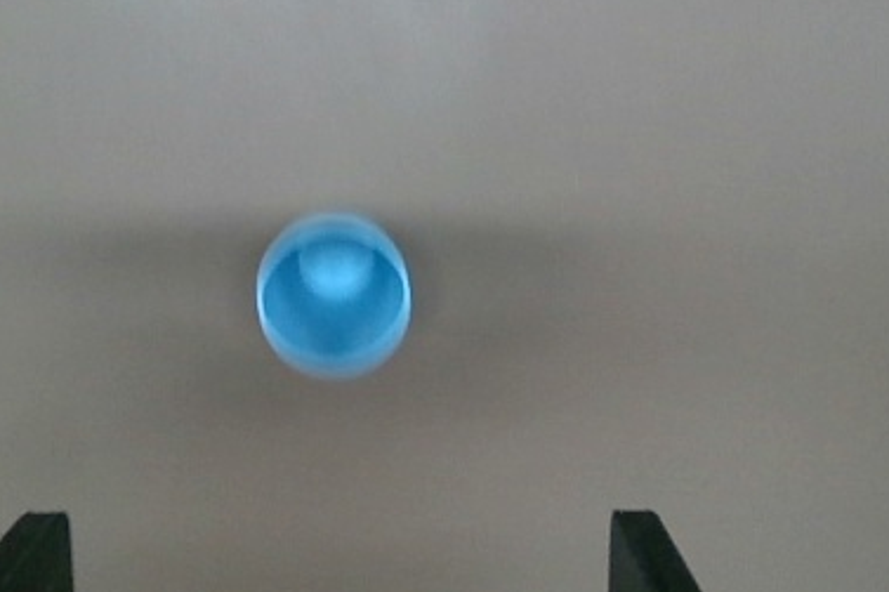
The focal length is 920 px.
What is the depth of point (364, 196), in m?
0.563
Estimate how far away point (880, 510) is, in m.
0.620
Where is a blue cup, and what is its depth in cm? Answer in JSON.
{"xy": [333, 279], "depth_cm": 54.7}
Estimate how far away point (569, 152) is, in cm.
56.7
